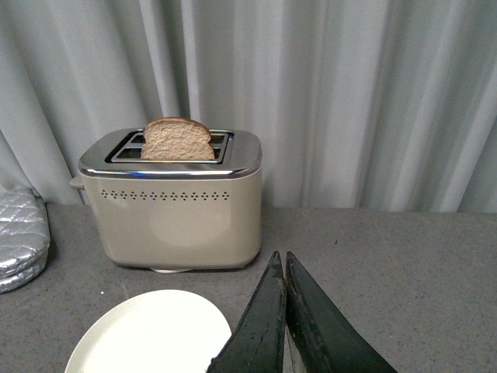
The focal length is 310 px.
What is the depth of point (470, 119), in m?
0.547
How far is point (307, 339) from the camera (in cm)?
6.9
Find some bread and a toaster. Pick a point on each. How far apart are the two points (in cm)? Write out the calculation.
Bread: pixel (177, 140), depth ~ 42.4 cm
Toaster: pixel (172, 203), depth ~ 40.9 cm
Gap across the image ~ 8.7 cm
Depth gap = 42.4 - 40.9 = 1.5 cm
Distance = sqrt(gap across the image**2 + depth gap**2) = sqrt(8.7**2 + 1.5**2) = 8.8 cm
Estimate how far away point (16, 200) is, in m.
0.602
